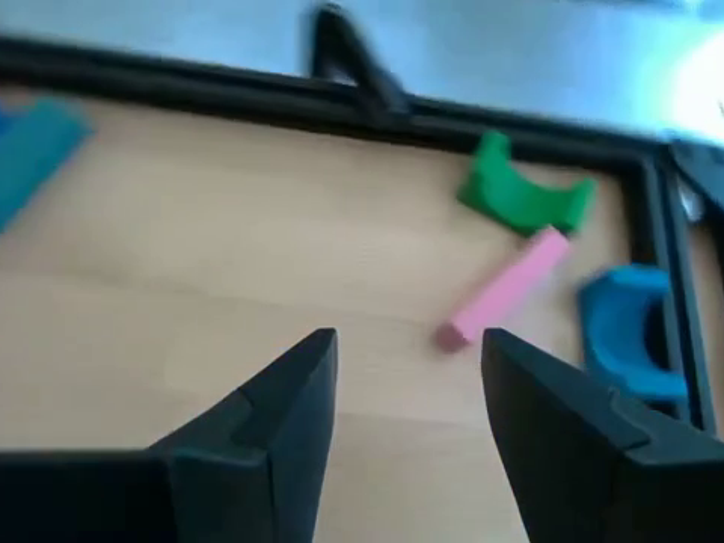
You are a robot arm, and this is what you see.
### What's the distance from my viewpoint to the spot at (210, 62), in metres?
0.285 metres

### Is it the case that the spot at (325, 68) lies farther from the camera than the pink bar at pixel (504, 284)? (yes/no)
yes

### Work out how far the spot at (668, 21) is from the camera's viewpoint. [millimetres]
360 millimetres

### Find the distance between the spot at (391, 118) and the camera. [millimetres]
262 millimetres

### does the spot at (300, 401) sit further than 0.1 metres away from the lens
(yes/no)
no

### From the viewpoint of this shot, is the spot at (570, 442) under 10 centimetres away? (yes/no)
yes

